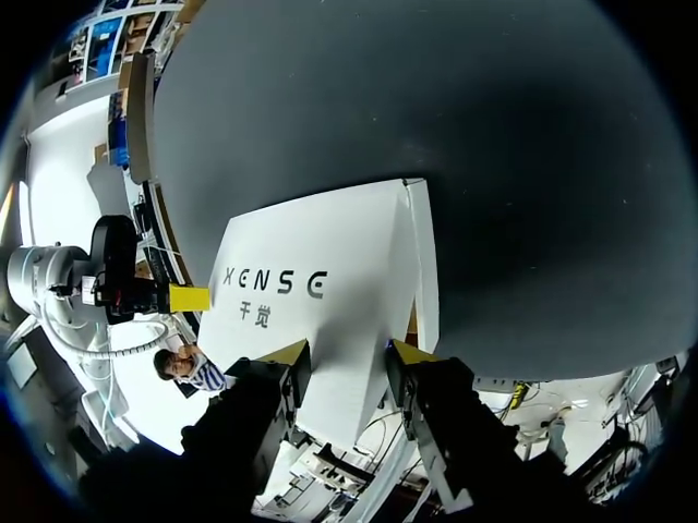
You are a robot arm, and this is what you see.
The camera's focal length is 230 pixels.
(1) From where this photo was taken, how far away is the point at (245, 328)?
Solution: 156 millimetres
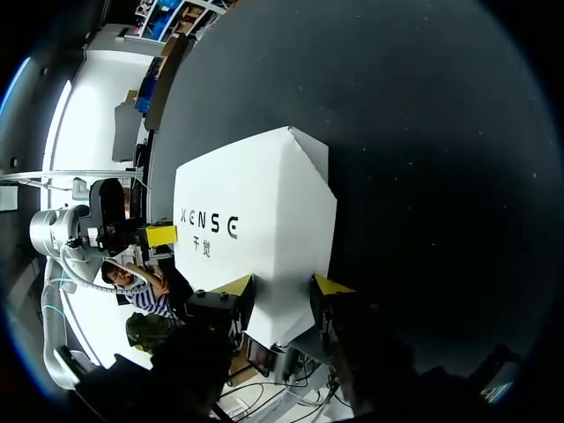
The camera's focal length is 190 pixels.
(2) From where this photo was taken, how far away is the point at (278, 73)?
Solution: 151 millimetres
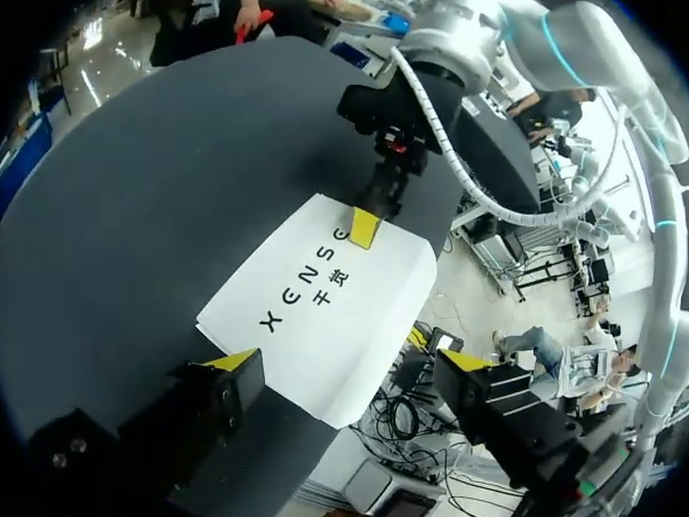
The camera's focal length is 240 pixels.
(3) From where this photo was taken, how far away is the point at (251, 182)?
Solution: 295 millimetres
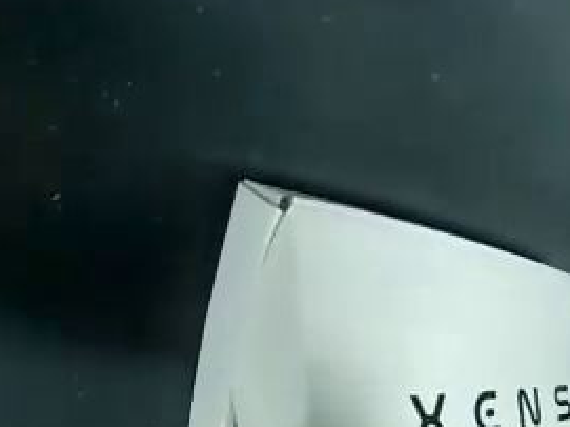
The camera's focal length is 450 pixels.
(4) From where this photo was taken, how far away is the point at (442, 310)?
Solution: 138 millimetres
